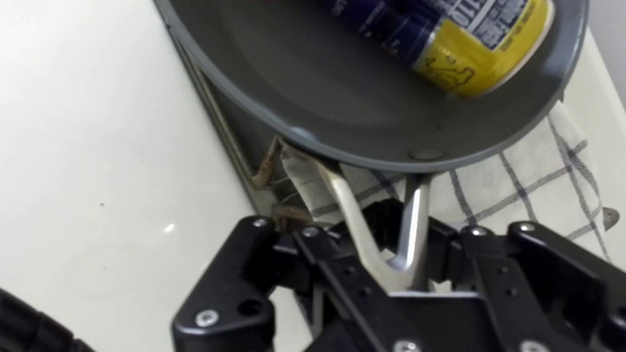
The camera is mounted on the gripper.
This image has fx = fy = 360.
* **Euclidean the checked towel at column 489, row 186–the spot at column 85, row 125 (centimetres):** 22
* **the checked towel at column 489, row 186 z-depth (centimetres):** 21
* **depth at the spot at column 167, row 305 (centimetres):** 19
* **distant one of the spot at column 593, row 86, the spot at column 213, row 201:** spot at column 593, row 86
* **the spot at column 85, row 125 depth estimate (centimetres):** 19
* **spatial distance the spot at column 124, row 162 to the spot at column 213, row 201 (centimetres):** 5
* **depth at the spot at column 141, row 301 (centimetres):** 18
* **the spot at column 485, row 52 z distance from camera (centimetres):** 15
